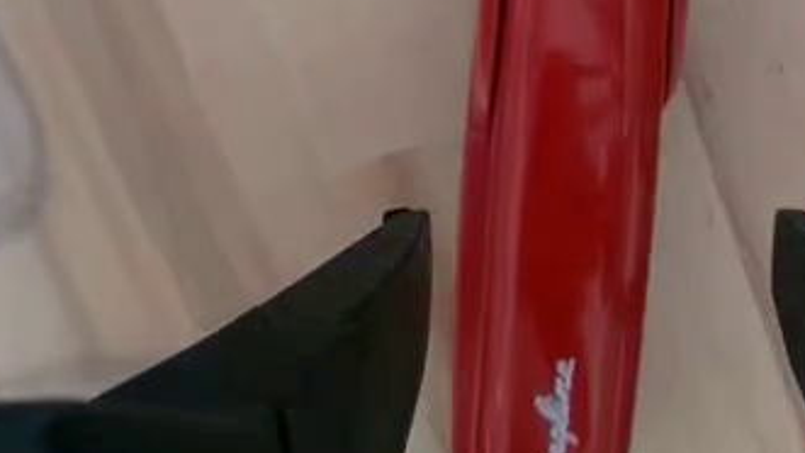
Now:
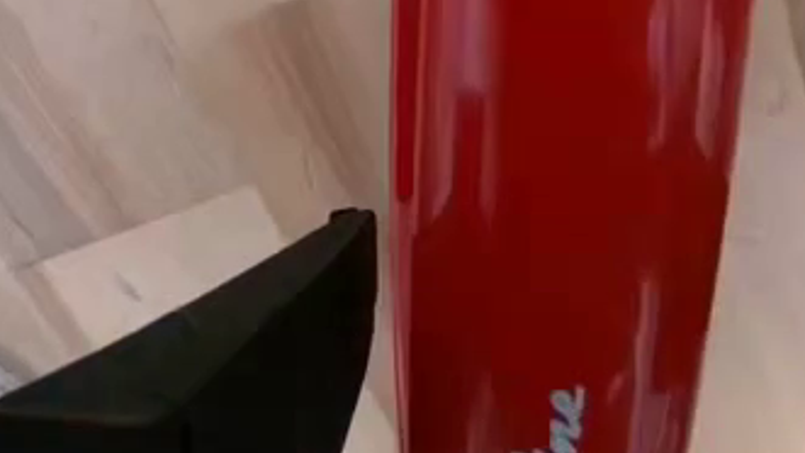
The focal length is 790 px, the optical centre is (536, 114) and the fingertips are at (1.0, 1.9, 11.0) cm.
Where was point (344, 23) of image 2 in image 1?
[427, 169]
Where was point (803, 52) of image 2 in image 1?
[722, 190]
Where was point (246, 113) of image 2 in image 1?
[361, 224]
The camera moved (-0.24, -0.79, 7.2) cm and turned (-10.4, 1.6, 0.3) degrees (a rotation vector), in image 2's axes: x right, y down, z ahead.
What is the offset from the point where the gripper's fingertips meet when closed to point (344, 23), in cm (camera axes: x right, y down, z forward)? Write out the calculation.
Match in image 1: (427, 169)
Lens distortion: small
With the camera's turn undone = (427, 169) rotated by (10.4, -1.6, -0.3) degrees = (404, 26)
Parallax in x = 404 - 344 = 60 px
Pixels from centre = 404 - 536 = -132 px
Depth = (focal length * move right - pixels from centre * move ahead) / parallax = (790 * (-0.24) - (-132) * 7.2) / 60 = (-189.6 - (-950.4)) / 60 = 760.8 / 60 = 12.7 cm
Right of the camera = (x - centre x) * depth / focal length = (344 - 536) * 12.7 / 790 = -3.1 cm
Down from the camera = (y - centre y) * depth / focal length = (23 - 114) * 12.7 / 790 = -1.5 cm
Offset = (right, down, depth) - fingertips = (-3.1, -1.5, 12.7) - (1.0, 1.9, 11.0) = (-4.1, -3.4, 1.7) cm
Between the fingers? no
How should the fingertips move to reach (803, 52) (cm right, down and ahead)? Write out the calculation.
Match in image 1: (722, 190)
Lens distortion: small
With the camera's turn undone = (722, 190) rotated by (10.4, -1.6, -0.3) degrees = (699, 45)
Parallax in x = 699 - 803 = -104 px
Pixels from centre = 699 - 536 = 163 px
Depth = (focal length * move right - pixels from centre * move ahead) / parallax = (790 * (-0.24) - 163 * 7.2) / (-104) = (-189.6 - 1173.6) / (-104) = -1363.2 / (-104) = 13.1 cm
Right of the camera = (x - centre x) * depth / focal length = (803 - 536) * 13.1 / 790 = 4.4 cm
Down from the camera = (y - centre y) * depth / focal length = (52 - 114) * 13.1 / 790 = -1.0 cm
Offset = (right, down, depth) - fingertips = (4.4, -1.0, 13.1) - (1.0, 1.9, 11.0) = (3.4, -2.9, 2.1) cm
Between the fingers? no
